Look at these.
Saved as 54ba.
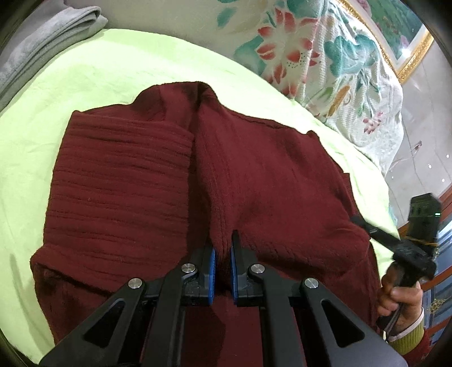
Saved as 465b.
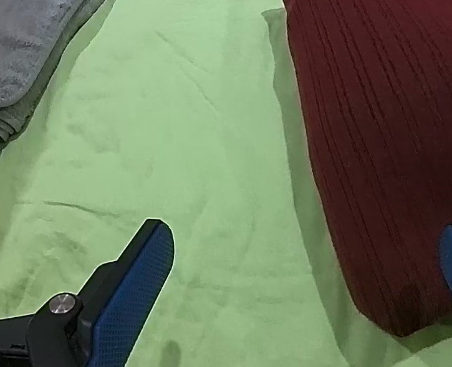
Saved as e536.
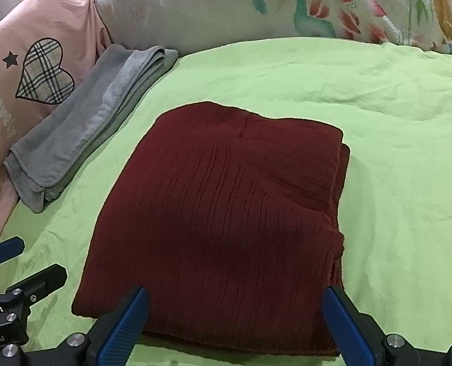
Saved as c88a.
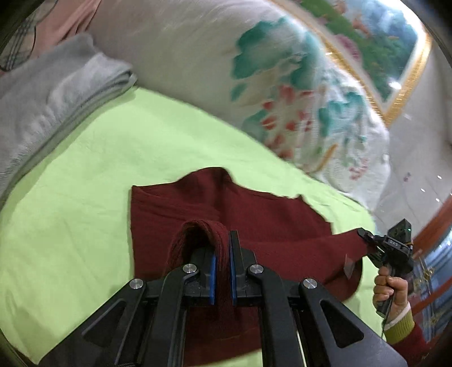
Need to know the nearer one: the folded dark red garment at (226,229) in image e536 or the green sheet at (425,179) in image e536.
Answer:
Between the green sheet at (425,179) in image e536 and the folded dark red garment at (226,229) in image e536, the nearer to the camera turns out to be the folded dark red garment.
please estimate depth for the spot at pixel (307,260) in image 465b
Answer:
Seen from the camera, the spot at pixel (307,260) in image 465b lies at a depth of 8.1 inches.
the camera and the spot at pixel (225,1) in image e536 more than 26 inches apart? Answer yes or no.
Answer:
no
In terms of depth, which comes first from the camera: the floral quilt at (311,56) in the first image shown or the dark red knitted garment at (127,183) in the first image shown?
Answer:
Of the floral quilt at (311,56) in the first image shown and the dark red knitted garment at (127,183) in the first image shown, the lower depth value goes to the dark red knitted garment.
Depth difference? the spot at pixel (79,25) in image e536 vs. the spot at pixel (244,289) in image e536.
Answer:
Taking the spot at pixel (244,289) in image e536 as the reference, the spot at pixel (79,25) in image e536 is farther away by 15.7 inches.
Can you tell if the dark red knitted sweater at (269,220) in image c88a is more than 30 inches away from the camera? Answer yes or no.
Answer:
no
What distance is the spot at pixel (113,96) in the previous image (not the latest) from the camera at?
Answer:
The spot at pixel (113,96) in the previous image (not the latest) has a depth from the camera of 20.3 inches.
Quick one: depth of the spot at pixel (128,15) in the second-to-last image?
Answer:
The spot at pixel (128,15) in the second-to-last image is at a depth of 21.9 inches.
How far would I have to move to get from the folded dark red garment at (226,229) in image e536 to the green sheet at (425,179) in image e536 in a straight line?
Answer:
As the crow flies, the folded dark red garment at (226,229) in image e536 to the green sheet at (425,179) in image e536 is 8.5 inches.
